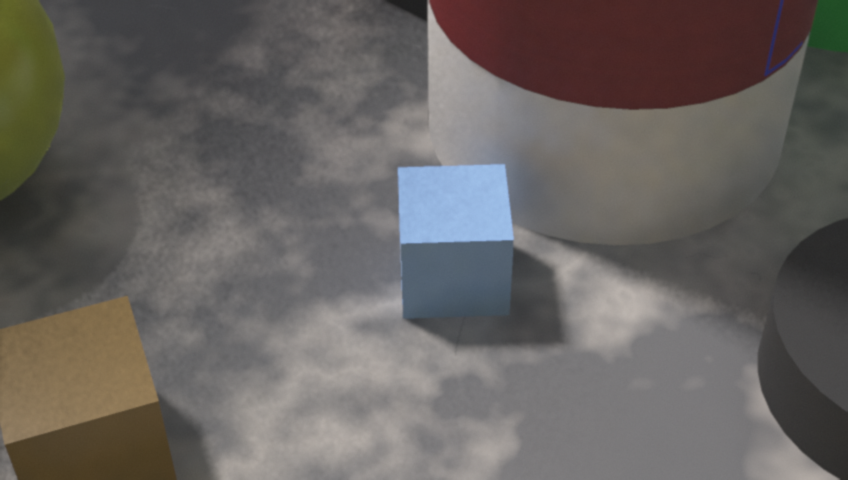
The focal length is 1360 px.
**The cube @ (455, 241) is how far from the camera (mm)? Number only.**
280

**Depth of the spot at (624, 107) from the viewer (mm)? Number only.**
282

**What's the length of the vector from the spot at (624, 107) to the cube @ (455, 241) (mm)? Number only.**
45

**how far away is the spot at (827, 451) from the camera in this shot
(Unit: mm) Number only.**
263

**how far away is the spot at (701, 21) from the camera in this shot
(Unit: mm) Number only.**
268

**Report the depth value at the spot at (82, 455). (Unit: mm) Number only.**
248

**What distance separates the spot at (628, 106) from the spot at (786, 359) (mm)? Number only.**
61

